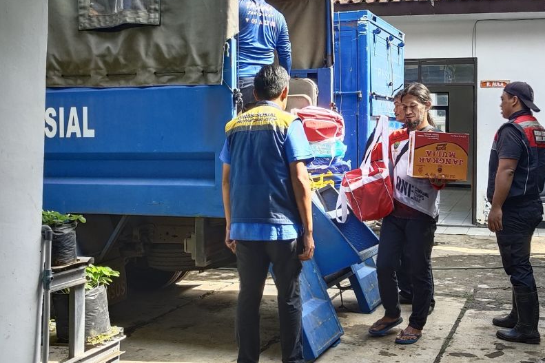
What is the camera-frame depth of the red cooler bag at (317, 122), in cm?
490.2
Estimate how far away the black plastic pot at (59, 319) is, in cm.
369.5
